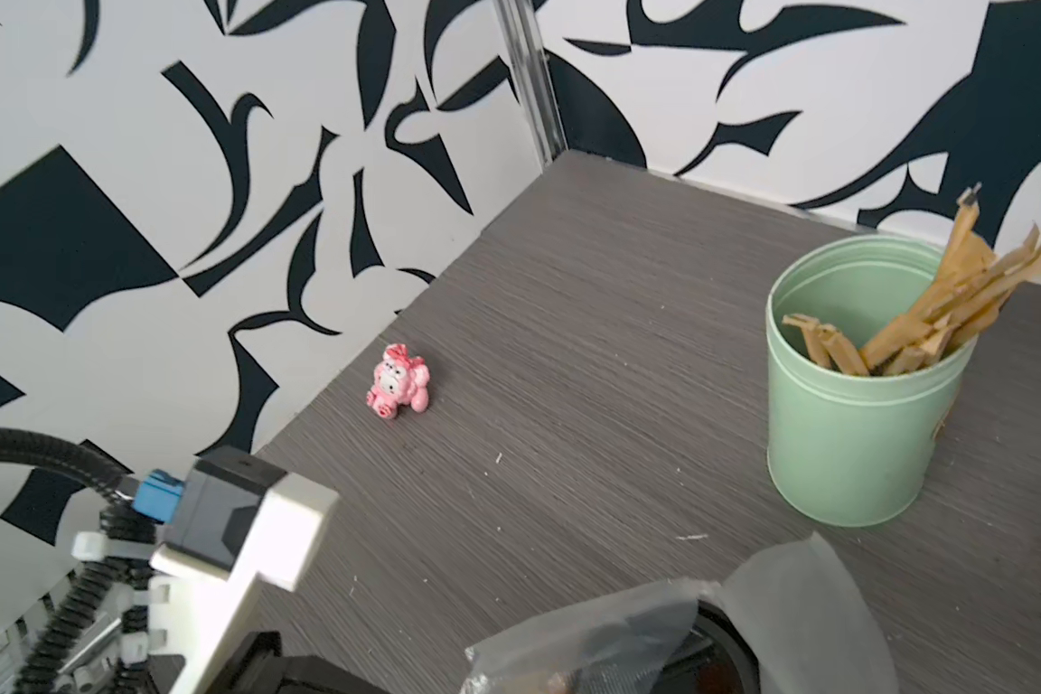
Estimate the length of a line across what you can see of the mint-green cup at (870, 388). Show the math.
Actual size ≈ 17.5 cm
Edges: (868, 236), (872, 523)
Size in pixels = √((872 - 868)² + (523 - 236)²) = 287 px
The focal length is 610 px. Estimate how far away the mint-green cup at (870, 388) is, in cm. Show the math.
Depth = focal length · actual size / size in pixels = 610 · 17.5 / 287 = 37.2 cm
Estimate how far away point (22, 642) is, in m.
0.60
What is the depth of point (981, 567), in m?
0.39
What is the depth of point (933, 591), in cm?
39.2
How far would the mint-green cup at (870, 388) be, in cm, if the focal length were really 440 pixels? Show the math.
Depth = focal length · actual size / size in pixels = 440 · 17.5 / 287 = 26.8 cm
